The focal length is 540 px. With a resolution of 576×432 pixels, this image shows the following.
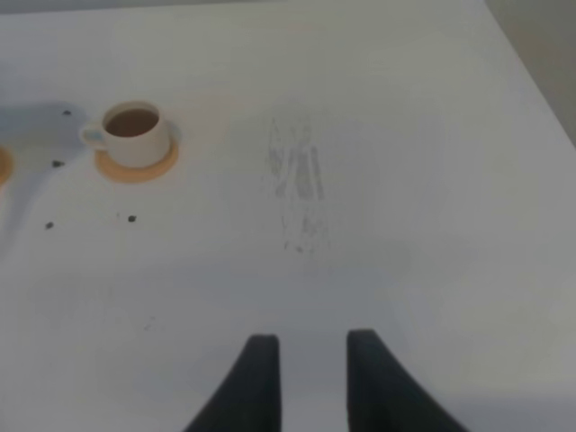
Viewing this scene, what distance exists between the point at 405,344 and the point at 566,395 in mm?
284

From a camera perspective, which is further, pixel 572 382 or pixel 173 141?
pixel 173 141

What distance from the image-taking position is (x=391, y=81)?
56.0 centimetres

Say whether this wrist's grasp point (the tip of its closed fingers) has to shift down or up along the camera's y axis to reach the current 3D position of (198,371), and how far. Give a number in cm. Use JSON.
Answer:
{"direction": "down", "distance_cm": 7.0}

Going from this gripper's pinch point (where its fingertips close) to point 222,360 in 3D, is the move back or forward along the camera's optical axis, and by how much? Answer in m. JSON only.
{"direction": "forward", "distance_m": 0.246}

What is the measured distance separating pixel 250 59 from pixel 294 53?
4.9 centimetres

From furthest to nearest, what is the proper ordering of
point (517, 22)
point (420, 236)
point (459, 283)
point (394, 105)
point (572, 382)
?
point (517, 22) > point (394, 105) > point (420, 236) > point (459, 283) > point (572, 382)

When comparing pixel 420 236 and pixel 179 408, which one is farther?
pixel 420 236

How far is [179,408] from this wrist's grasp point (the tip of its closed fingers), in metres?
0.252

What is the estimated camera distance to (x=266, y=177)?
18.72 inches

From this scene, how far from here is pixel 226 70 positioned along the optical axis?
0.578 m

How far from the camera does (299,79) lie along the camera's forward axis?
56.6 centimetres

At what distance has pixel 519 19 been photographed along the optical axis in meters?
0.623

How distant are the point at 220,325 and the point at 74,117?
28.0cm

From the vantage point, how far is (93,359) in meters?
0.104

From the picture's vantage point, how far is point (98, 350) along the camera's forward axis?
0.356ft

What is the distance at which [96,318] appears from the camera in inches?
15.26

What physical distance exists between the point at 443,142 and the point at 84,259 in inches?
12.85

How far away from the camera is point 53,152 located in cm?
50.0

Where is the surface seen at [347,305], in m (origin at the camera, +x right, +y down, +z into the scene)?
(0.045, 0.062, 0.391)

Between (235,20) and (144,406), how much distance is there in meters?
0.461

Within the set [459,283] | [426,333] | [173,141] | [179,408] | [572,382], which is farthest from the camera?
[173,141]

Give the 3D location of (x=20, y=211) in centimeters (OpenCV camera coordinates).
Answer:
(-22.0, -0.7, 45.4)

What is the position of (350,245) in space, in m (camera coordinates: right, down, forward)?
(0.051, 0.020, 0.426)

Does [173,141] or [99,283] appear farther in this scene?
[173,141]

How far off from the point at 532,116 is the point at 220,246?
12.72 inches

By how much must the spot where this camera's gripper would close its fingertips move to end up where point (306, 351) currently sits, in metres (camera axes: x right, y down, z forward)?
(0.009, 0.059, 0.249)
